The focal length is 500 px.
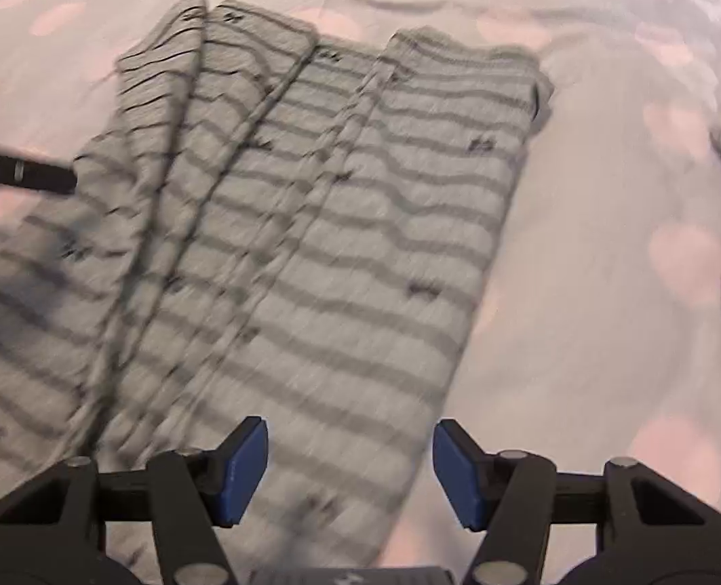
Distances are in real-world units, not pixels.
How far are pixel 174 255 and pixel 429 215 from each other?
0.154m

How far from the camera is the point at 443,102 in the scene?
0.353 meters

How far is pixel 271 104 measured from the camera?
35.7cm

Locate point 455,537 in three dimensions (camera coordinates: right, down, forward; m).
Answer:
(0.045, 0.116, 0.219)

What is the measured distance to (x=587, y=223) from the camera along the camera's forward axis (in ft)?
1.040

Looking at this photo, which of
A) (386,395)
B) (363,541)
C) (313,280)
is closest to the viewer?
(363,541)

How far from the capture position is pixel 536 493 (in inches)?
3.07

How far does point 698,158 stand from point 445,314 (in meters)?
0.290

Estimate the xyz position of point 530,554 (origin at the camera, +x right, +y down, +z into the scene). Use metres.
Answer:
(0.023, 0.036, 0.060)

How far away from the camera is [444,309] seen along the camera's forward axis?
0.268 meters

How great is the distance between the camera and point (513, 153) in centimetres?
31.7

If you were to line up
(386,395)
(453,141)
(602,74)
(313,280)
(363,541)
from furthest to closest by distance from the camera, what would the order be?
(602,74), (453,141), (313,280), (386,395), (363,541)

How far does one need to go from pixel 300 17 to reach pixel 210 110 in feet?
0.532

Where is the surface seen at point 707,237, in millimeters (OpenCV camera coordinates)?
(259, -43, 315)

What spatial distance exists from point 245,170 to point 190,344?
0.125 m

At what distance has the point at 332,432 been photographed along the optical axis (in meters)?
0.237

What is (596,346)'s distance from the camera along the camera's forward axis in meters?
0.273

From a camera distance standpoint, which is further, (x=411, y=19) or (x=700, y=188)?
(x=411, y=19)

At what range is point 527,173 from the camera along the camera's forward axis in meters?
0.337

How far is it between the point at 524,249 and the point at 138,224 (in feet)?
0.771

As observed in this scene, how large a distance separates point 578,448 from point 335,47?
14.03 inches

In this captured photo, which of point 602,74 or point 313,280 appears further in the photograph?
point 602,74

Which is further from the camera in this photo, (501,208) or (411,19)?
(411,19)
